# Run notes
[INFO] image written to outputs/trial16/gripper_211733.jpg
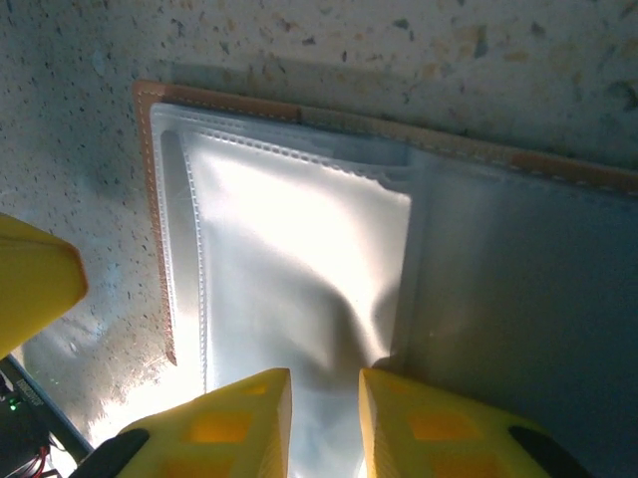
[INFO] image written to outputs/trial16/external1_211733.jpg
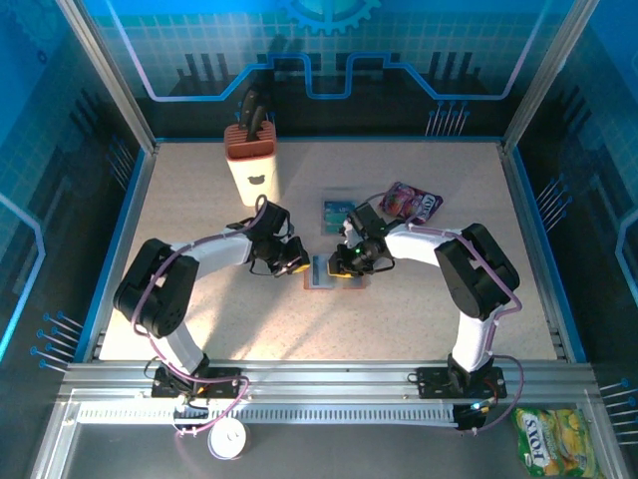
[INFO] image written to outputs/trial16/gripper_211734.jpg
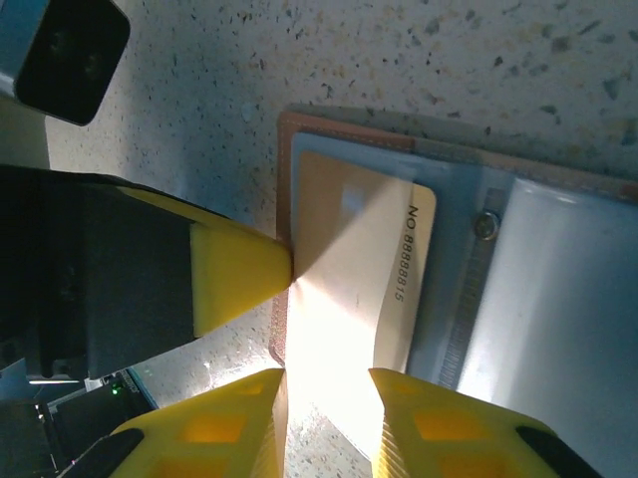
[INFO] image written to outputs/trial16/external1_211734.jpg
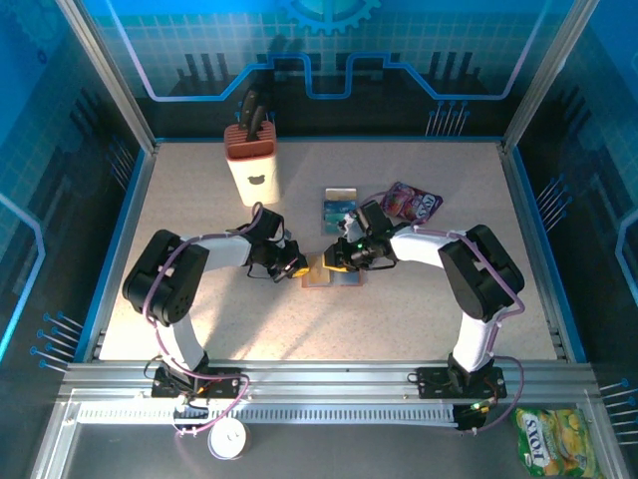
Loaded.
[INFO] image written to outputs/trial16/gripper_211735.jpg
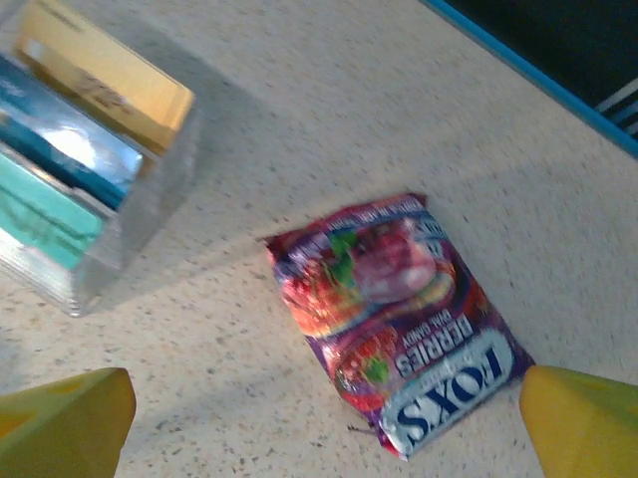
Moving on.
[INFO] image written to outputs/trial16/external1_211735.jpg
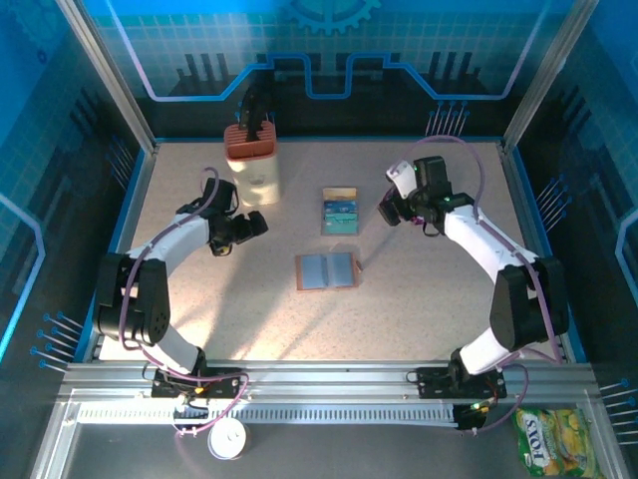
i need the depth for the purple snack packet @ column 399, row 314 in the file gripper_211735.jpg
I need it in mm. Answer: approx. 212 mm
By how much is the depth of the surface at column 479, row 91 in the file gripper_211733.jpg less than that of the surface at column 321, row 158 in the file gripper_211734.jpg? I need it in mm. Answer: 61 mm
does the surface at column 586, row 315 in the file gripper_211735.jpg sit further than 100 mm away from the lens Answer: yes
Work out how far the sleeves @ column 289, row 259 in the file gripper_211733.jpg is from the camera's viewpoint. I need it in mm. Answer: approx. 94 mm
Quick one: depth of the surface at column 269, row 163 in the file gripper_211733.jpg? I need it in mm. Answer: approx. 87 mm
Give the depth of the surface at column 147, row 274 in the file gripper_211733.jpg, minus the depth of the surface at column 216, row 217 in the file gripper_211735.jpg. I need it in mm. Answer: -89 mm
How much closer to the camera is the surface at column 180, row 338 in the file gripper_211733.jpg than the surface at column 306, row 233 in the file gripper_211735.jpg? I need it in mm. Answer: 81 mm
